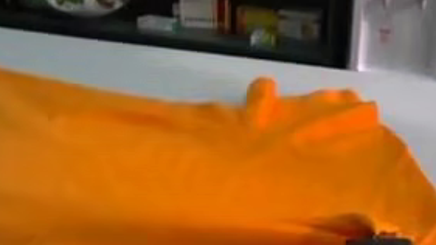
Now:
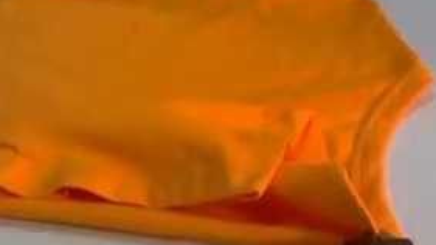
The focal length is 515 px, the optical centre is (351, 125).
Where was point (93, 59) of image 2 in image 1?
[116, 199]
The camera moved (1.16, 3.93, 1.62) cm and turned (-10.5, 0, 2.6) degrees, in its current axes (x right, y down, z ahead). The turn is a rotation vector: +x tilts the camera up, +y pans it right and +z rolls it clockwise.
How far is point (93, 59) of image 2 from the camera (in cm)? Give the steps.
Match in image 1: (116, 199)
Lens distortion: small
Corrected for the turn = (116, 199) rotated by (10.5, 0, -2.6) degrees = (120, 115)
Shift in y = 115 - 59 = 56 px
Pixels from centre = 115 - 125 = -10 px
Depth = (focal length * move down - pixels from centre * move ahead) / shift = (515 * 3.93 - (-10) * 1.62) / 56 = (2023.95 - (-16.2)) / 56 = 2040.15 / 56 = 36.4 cm
